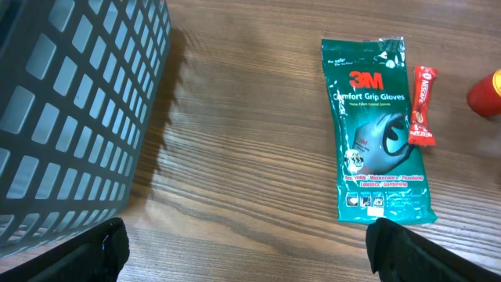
**What is the Euclidean distance from the gripper fingertips to the red sachet at (421, 138), in centimeters?**
approximately 36.6cm

**What is the separation between the fingertips and the bag at (383, 191), in centimeters?**
approximately 31.4cm

